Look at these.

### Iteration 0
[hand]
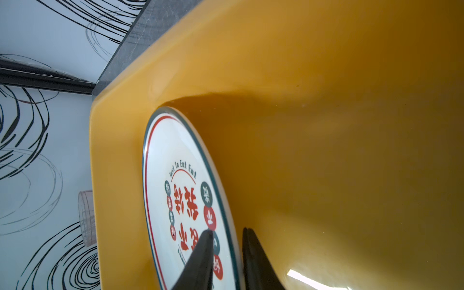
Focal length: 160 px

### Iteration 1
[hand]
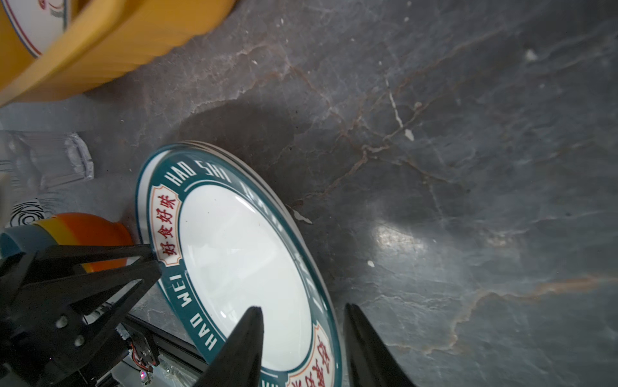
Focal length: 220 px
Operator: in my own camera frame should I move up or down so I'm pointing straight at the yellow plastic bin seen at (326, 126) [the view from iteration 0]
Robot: Head up to aim at the yellow plastic bin seen at (326, 126).
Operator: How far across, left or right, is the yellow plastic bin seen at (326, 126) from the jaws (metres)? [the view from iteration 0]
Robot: 0.055 metres to the right.
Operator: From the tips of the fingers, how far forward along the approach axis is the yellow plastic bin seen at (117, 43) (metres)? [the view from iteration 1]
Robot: Approximately 0.079 metres.
